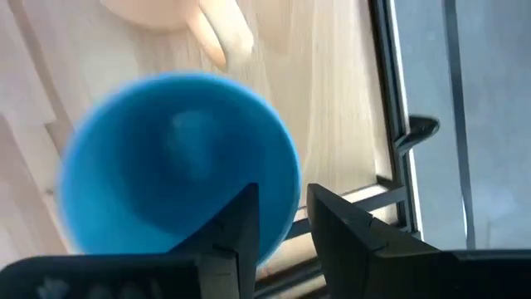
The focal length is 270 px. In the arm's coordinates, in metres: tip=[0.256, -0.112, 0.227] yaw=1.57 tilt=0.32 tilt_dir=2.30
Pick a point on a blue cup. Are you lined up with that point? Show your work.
Blue cup: at (185, 138)
Where the gripper would land: (290, 193)
Gap right in the image ≈ -0.042 m
Gap up in the image ≈ 0.018 m
Image right, in the arm's axes = (cos(yaw), sin(yaw)) = (cos(1.57), sin(1.57)) = (0.001, 1.000)
Image up, in the arm's axes = (-sin(yaw), cos(yaw)) = (-1.000, 0.001)
Move = gap right × image right + gap up × image up = -0.042 × (0.001, 1.000) + 0.018 × (-1.000, 0.001) = (-0.018, -0.042) m
Goal = tip + move = (0.256, -0.112) + (-0.018, -0.042) = (0.238, -0.154) m
Length of the move = √((-0.018)² + (-0.042)²) = 0.046 m
Lined up (within 0.02 m)? 0.046 ≥ 0.02, so no
